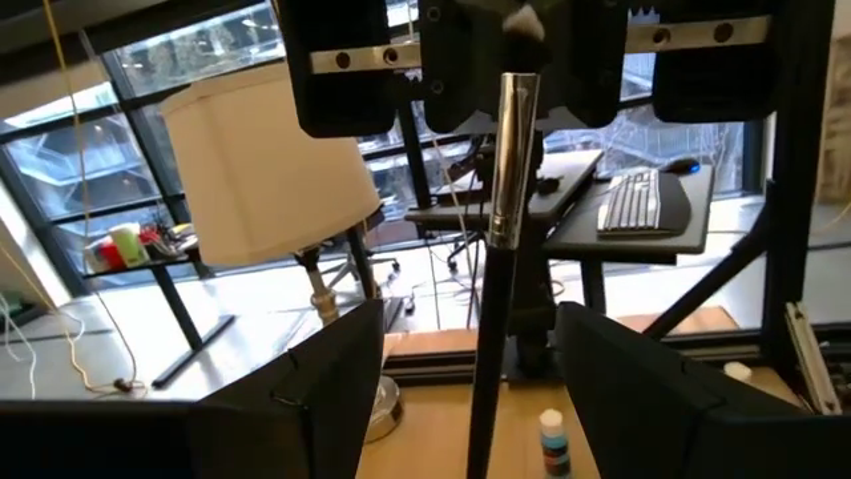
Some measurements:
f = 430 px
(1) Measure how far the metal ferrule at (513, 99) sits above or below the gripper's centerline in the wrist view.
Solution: Jog 2.1 inches up.
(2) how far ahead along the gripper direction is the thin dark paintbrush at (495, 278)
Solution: 0.3 inches along the approach axis.
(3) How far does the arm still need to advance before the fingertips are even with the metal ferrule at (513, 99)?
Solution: Something like 0.2 inches.
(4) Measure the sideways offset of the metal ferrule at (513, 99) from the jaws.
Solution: Should be 0.4 inches right.
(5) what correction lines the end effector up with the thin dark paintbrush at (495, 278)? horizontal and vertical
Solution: About 0.3 inches right and 0.3 inches up.
